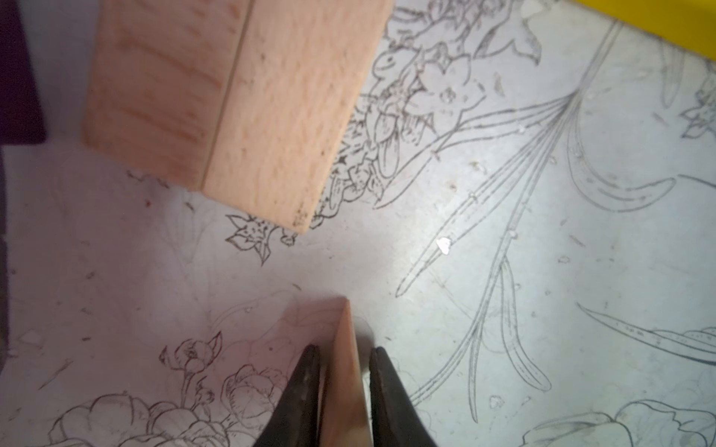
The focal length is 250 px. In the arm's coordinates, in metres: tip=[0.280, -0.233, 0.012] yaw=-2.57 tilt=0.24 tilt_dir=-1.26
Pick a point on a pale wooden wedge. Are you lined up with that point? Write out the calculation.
Pale wooden wedge: pixel (343, 386)
Spot straight below the gripper: (346, 361)
Gap right in the image ≈ -0.002 m
Gap up in the image ≈ 0.007 m (measured in the arm's xy plane; from this camera angle, the point appears below the landing spot)
Image right, in the arm's axes = (cos(yaw), sin(yaw)) = (cos(-2.57), sin(-2.57)) = (-0.841, -0.541)
Image up, in the arm's axes = (-sin(yaw), cos(yaw)) = (0.541, -0.841)
Move = gap right · image right + gap up · image up = -0.002 · (-0.841, -0.541) + 0.007 · (0.541, -0.841) = (0.005, -0.005) m
New position = tip + move = (0.280, -0.233) + (0.005, -0.005) = (0.285, -0.238) m
Distance to move = √(0.005² + (-0.005)²) = 0.007 m
Lined up (within 0.02 m)? 0.007 < 0.02, so yes
